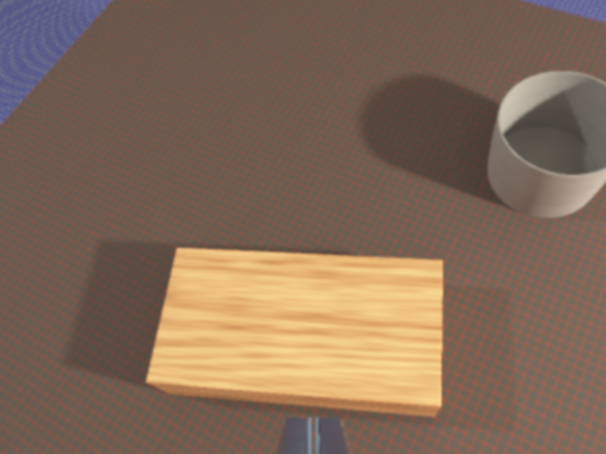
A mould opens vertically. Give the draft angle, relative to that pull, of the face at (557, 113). 4 degrees.
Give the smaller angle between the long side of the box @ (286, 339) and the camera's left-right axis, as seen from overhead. 7 degrees.
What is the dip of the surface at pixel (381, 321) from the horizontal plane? 0 degrees.
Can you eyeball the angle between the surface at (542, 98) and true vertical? 3 degrees.
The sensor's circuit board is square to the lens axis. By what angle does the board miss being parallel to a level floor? 29 degrees.
